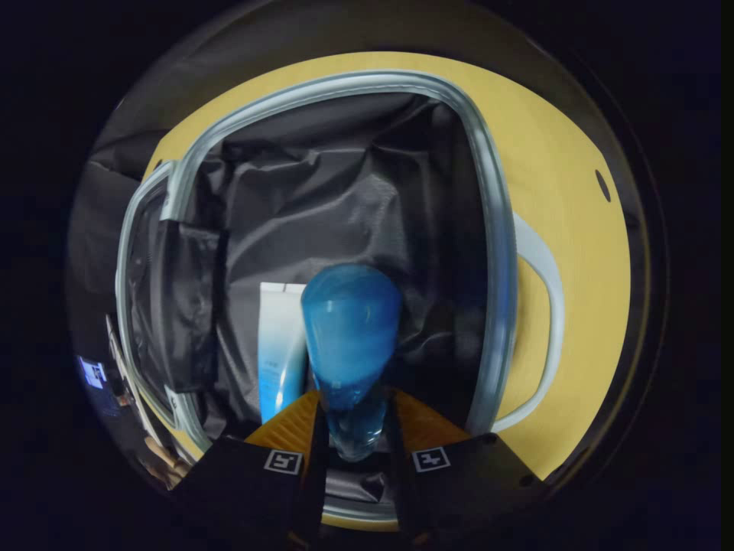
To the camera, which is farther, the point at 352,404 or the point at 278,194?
the point at 278,194

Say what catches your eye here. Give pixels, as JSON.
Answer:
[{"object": "blue-and-white tube", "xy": [280, 344]}, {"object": "translucent blue bottle", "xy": [350, 330]}, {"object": "white handle", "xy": [558, 309]}, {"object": "counter", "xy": [576, 229]}]

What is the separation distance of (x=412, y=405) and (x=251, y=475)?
86 mm

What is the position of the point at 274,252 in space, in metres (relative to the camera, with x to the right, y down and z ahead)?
(-0.075, -0.023, 0.198)

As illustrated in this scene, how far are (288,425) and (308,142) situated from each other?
0.238 metres

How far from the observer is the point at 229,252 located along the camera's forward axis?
0.213 meters

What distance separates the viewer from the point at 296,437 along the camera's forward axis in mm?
80

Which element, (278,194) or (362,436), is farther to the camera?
(278,194)

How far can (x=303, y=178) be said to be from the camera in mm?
200

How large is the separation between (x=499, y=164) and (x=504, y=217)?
0.032 metres

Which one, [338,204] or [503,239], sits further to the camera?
[338,204]

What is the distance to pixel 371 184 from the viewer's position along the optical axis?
0.183 meters

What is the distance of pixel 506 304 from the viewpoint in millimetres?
94

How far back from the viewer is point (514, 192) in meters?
0.212

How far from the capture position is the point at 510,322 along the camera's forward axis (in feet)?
0.302

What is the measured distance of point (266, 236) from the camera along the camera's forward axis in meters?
0.201

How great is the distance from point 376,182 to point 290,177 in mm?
79

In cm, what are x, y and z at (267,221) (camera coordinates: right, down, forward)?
(-8.5, -5.5, 20.3)
